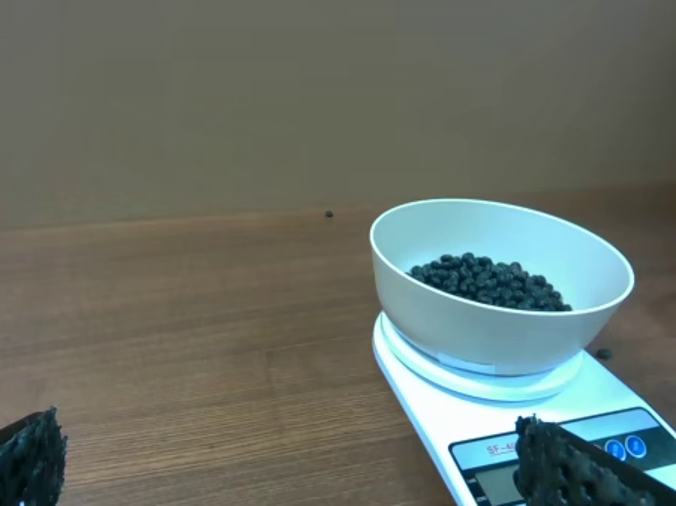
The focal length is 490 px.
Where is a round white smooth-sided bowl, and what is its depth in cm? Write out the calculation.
Location: (507, 342)
Opposite edges: (373, 257), (610, 316)
Apparent span = √((610 − 373)² + (316 − 257)²) = 244 px
Real span ≈ 13.6 cm
Distance from the camera = focal length × real span ÷ apparent span = 490 × 13.6 ÷ 244 = 27.3 cm
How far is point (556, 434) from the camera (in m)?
0.087
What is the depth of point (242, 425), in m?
0.317
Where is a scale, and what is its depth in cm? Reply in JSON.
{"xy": [465, 404], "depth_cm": 30.4}
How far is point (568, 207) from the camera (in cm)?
66.7
